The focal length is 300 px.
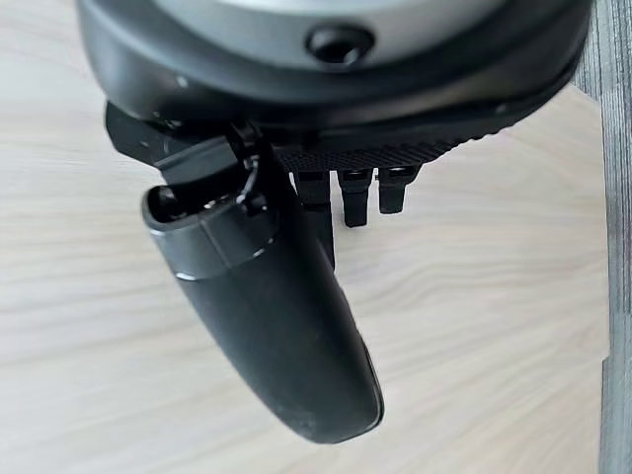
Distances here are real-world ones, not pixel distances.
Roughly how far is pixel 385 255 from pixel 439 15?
0.212 m

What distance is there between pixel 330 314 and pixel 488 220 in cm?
30.0

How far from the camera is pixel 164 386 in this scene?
0.170 m

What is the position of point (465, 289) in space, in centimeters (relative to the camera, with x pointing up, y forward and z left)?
(-4.1, 28.9, -14.5)

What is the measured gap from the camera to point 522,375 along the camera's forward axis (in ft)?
1.095

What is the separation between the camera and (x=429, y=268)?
0.267 m

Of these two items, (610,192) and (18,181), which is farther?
(610,192)

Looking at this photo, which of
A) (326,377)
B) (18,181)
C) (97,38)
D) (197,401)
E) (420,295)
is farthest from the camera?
(420,295)

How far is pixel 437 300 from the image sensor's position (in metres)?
0.271

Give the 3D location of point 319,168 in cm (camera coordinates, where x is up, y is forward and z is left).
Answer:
(2.4, 9.2, -0.1)

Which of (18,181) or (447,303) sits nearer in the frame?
(18,181)

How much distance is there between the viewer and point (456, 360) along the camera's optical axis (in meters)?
0.282

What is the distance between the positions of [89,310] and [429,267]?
24.6 cm

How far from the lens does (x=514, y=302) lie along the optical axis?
32.7 cm

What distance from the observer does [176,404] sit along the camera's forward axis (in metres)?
0.174

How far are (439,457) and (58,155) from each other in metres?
0.360

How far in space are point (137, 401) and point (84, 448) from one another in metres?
0.031

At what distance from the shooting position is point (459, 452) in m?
0.283

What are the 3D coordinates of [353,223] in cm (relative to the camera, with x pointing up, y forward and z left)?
(1.7, 22.0, -2.8)

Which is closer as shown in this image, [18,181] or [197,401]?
[18,181]

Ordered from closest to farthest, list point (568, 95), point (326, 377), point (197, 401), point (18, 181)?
point (326, 377) < point (18, 181) < point (197, 401) < point (568, 95)

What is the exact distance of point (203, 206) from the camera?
0.061 metres

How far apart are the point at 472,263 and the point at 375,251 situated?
0.121m
